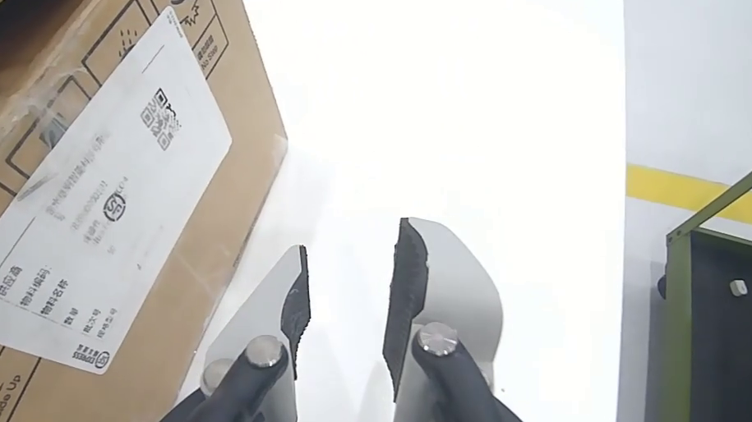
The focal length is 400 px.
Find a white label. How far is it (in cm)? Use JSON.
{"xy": [62, 273], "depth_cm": 13.9}
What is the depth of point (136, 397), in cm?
19.5
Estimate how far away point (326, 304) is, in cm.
24.2
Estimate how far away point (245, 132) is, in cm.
23.1
